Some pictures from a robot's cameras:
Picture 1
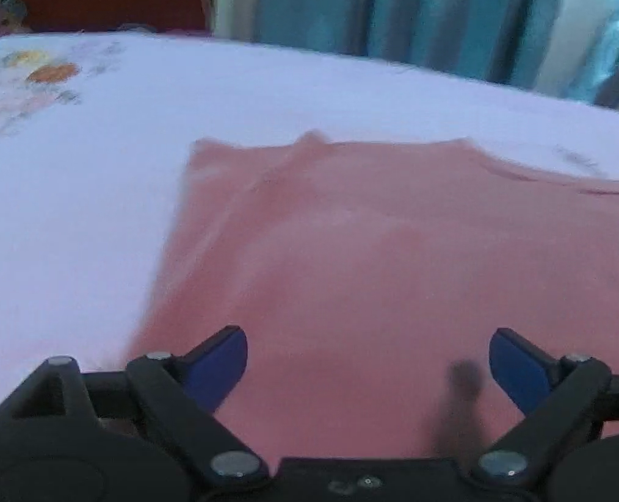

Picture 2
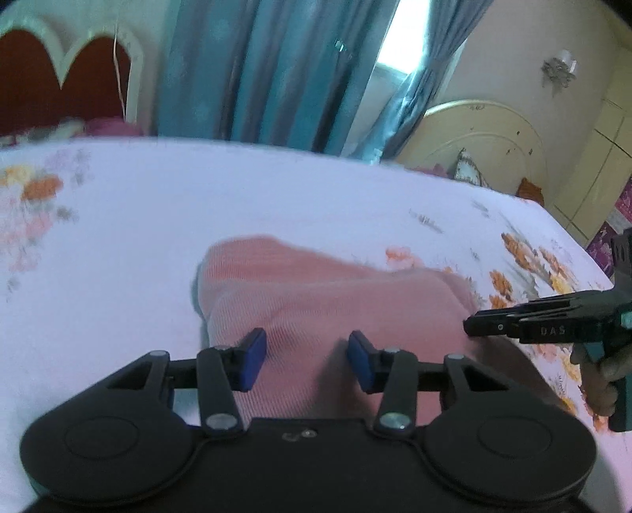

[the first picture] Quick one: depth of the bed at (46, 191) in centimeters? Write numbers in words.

Twenty-two centimetres

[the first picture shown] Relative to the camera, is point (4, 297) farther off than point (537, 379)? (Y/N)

Y

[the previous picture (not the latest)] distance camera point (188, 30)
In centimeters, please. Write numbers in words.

One hundred twenty-nine centimetres

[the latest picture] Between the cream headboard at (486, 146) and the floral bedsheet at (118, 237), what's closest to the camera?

The floral bedsheet

